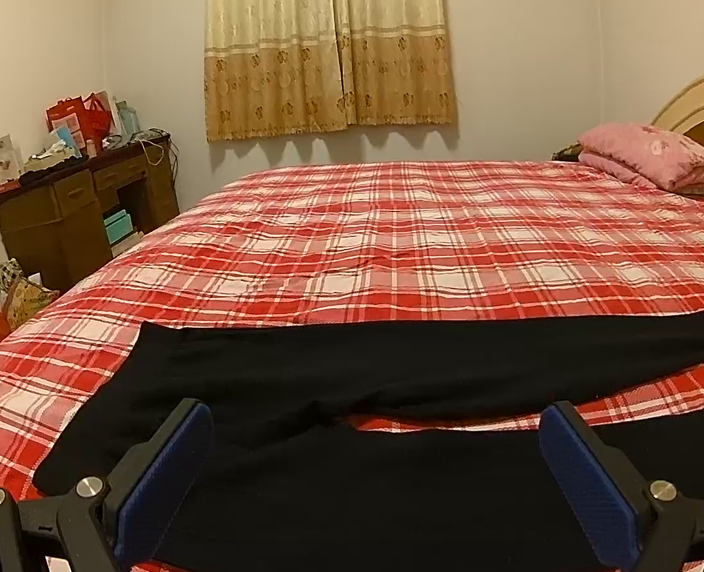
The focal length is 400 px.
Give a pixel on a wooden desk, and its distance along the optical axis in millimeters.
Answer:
(74, 210), 1521 millimeters

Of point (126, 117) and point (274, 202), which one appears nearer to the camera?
point (274, 202)

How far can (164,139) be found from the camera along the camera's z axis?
2246 mm

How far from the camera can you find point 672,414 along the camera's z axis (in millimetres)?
267

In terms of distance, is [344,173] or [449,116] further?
[449,116]

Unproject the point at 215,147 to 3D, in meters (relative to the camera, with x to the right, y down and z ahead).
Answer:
(-0.895, -0.898, 2.369)

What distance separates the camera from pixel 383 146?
2287 millimetres

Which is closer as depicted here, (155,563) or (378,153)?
(155,563)

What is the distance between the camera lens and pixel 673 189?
93.0 cm

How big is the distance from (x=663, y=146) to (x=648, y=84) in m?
0.788

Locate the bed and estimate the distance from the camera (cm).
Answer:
(435, 229), 76.3 cm

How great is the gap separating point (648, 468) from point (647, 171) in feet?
3.954

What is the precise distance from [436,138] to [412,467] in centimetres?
224.7

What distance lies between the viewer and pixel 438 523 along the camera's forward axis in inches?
9.11

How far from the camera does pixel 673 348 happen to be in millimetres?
336

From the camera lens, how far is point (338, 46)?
1.958 metres

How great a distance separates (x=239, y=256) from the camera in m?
0.691

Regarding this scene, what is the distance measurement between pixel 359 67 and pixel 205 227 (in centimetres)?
167.6

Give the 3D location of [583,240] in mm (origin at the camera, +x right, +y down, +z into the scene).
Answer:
(447, -90, 671)
